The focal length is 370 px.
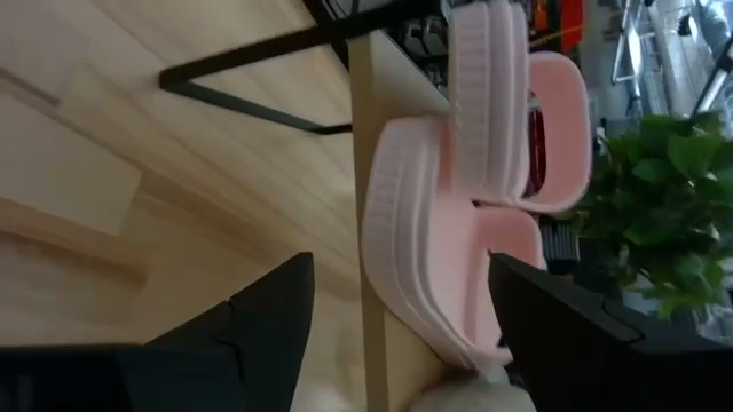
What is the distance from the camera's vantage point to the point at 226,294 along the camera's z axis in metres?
0.275

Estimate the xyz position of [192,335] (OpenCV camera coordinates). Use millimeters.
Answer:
(-29, 21, 61)

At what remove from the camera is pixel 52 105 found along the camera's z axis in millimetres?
181

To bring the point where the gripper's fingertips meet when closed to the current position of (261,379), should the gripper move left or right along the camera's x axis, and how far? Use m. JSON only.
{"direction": "left", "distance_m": 0.030}

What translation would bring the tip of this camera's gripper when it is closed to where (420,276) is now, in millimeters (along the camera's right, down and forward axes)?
(11, 8, 41)

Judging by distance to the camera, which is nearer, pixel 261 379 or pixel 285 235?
pixel 261 379

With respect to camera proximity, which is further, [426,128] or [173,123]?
[173,123]

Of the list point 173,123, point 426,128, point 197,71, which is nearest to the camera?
point 426,128

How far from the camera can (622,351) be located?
5.7 cm

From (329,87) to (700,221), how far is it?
0.414 m

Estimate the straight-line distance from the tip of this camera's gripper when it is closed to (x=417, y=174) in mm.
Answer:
51

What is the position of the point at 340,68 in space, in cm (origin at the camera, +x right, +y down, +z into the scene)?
(-3.5, -17.6, 46.0)

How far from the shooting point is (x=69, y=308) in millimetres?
183

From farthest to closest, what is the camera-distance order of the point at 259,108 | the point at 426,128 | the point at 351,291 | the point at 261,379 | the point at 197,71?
1. the point at 351,291
2. the point at 259,108
3. the point at 197,71
4. the point at 426,128
5. the point at 261,379

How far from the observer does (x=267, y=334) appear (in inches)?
2.74

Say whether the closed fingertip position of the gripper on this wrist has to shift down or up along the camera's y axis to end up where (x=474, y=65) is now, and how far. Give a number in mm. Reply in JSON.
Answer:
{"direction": "up", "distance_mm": 70}

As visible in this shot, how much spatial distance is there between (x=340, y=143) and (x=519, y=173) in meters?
0.325

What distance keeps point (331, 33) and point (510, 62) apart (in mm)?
91

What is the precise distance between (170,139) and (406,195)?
0.576ft

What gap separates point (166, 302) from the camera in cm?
23.2

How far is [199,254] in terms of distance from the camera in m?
0.256

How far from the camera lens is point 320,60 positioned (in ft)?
1.369

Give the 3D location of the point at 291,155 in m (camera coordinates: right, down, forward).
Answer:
(-0.075, -0.053, 0.358)

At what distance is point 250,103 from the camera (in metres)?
0.309

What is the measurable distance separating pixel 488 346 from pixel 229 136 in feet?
0.770

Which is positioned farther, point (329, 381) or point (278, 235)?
point (329, 381)

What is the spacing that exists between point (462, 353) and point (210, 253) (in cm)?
18.2
